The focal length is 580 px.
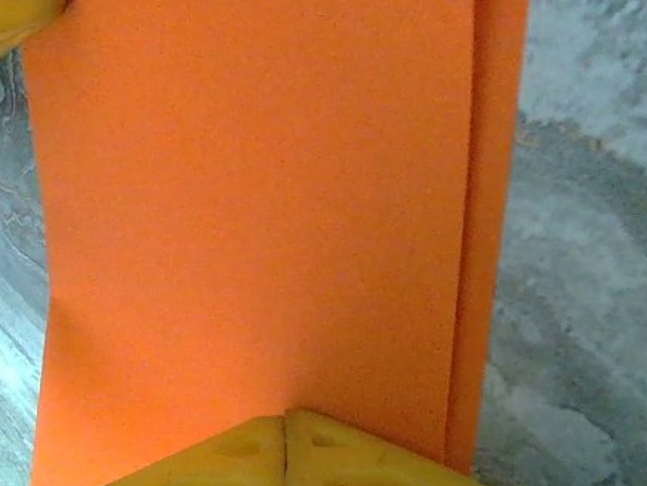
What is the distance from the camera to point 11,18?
0.088 meters

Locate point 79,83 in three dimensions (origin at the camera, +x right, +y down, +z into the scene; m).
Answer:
(-0.045, -0.029, 0.102)

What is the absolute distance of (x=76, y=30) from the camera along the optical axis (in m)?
0.098

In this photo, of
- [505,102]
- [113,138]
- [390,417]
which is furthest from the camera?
[113,138]

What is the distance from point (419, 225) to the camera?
2.70 inches

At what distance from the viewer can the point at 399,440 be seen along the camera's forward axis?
0.263 ft

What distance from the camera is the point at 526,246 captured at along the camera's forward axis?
0.062 m

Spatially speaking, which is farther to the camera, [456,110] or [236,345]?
[236,345]

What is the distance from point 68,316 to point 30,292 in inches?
1.06

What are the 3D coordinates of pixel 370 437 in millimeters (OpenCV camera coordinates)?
(7, 27, 83)

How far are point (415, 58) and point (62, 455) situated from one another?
0.139 meters

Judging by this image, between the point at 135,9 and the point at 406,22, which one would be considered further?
the point at 135,9

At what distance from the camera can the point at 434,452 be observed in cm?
7.7

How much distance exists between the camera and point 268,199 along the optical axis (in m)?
0.082

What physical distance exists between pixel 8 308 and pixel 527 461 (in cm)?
14.5

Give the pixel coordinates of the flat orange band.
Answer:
[247,163]

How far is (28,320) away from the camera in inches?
6.00

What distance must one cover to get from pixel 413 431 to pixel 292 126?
0.142ft
